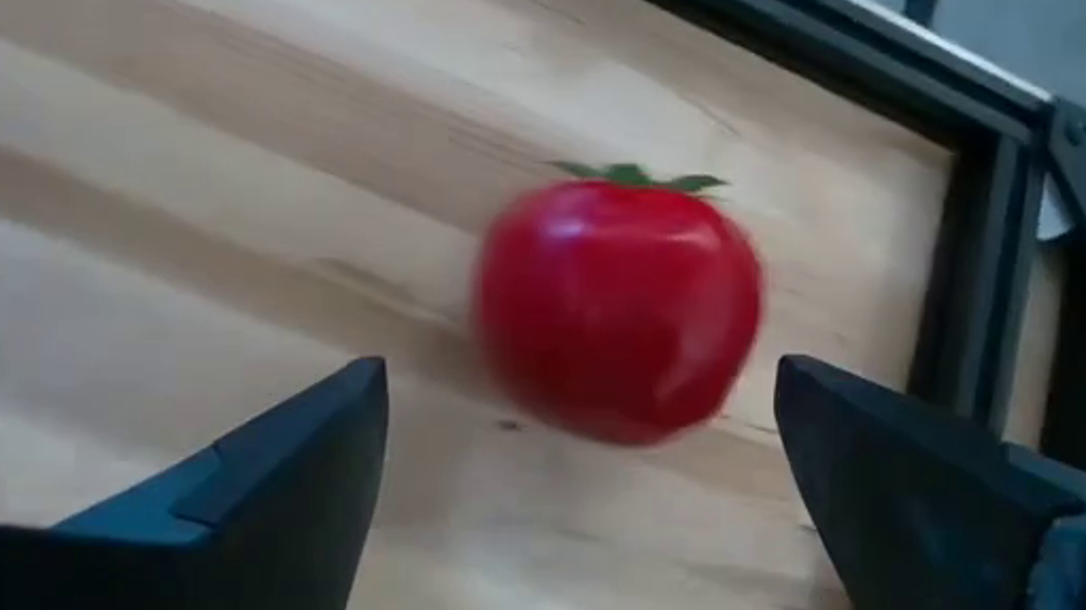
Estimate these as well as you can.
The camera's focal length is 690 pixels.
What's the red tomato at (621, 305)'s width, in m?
0.069
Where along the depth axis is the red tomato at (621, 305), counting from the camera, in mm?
154
